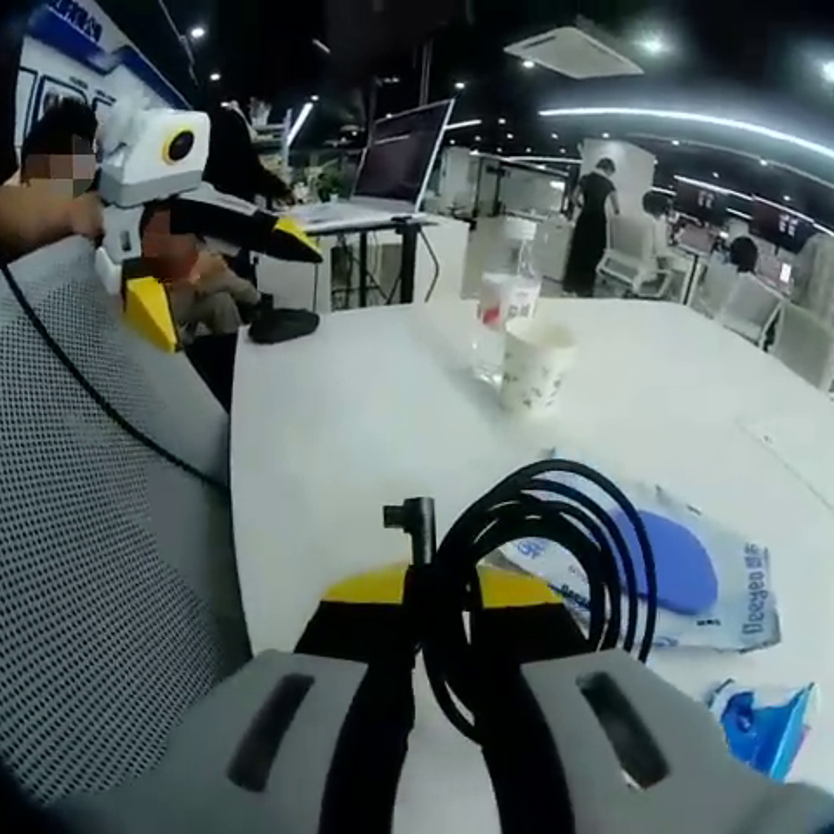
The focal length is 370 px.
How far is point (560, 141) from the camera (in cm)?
416.1
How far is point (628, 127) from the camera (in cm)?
344.1
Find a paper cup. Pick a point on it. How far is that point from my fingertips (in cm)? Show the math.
Where the fingertips would meet: at (472, 559), depth ~ 12.8 cm
Paper cup: at (537, 346), depth ~ 30.6 cm
Ahead = object depth - fingertip depth = 30.6 - 12.8 = 17.8 cm
Right of the fingertips ~ 7.1 cm
Down from the fingertips ~ -11.0 cm
Total distance = sqrt(ahead**2 + right**2 + down**2) = sqrt(17.8**2 + 7.1**2 + (-11.0)**2) = 22.1 cm
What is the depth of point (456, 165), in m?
4.920
